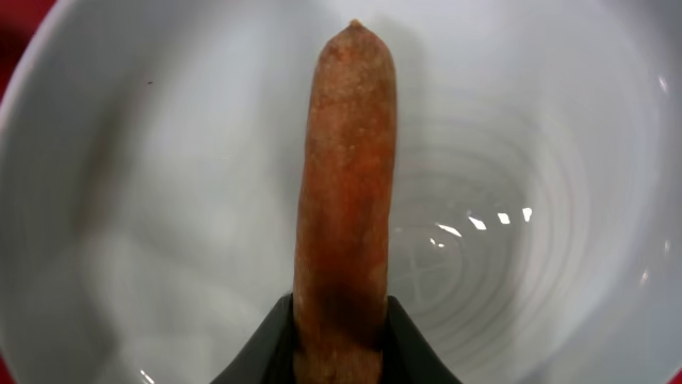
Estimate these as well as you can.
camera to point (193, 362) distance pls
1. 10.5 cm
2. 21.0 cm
1
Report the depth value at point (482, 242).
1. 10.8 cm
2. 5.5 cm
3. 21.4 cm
1
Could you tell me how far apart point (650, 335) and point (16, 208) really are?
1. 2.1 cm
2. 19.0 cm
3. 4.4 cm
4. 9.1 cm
2
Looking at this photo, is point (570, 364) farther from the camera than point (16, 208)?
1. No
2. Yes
2
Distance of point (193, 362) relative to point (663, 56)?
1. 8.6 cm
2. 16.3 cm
2
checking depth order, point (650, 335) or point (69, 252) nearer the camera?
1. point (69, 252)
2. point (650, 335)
1
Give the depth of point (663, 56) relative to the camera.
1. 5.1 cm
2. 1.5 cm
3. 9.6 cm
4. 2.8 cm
3
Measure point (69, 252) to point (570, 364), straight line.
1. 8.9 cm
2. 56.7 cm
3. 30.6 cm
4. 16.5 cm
4
